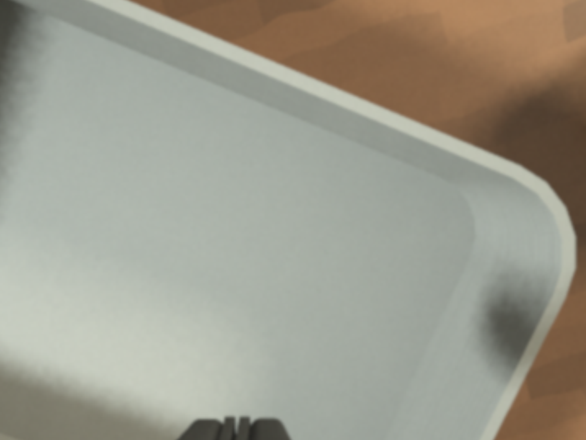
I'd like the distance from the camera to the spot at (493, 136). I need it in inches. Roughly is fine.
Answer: 7 in or so.
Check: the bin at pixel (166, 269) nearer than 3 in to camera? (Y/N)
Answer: N
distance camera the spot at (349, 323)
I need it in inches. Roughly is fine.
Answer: Somewhere near 7 in.
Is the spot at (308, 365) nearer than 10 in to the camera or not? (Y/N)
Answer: Y
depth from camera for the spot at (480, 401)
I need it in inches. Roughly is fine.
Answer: 5 in or so.
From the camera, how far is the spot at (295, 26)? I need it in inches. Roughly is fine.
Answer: Around 6 in.
